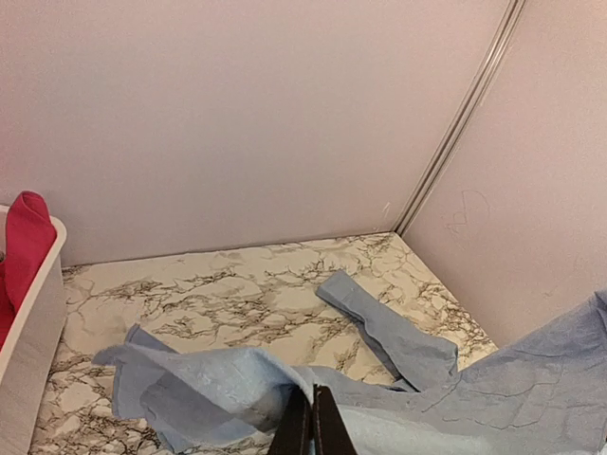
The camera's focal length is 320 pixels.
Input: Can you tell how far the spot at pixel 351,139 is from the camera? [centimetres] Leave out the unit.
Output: 62
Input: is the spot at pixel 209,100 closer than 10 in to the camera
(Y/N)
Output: N
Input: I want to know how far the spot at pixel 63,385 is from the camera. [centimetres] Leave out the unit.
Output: 31
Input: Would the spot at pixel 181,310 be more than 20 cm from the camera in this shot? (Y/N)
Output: Y
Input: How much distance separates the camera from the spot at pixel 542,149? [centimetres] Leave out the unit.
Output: 59
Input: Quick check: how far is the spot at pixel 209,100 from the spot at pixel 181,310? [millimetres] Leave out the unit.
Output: 331
